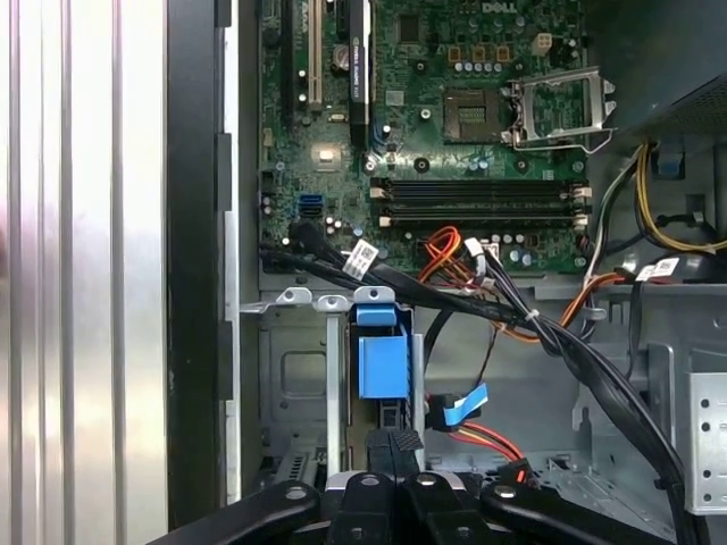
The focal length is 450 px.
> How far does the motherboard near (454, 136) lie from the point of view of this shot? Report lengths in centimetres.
33.6
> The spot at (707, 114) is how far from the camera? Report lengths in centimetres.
27.3
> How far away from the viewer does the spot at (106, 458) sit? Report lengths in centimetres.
34.7
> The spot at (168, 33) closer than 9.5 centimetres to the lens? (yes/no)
No.
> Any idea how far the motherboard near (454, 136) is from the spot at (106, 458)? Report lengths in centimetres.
36.4
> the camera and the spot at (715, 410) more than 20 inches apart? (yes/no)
No.
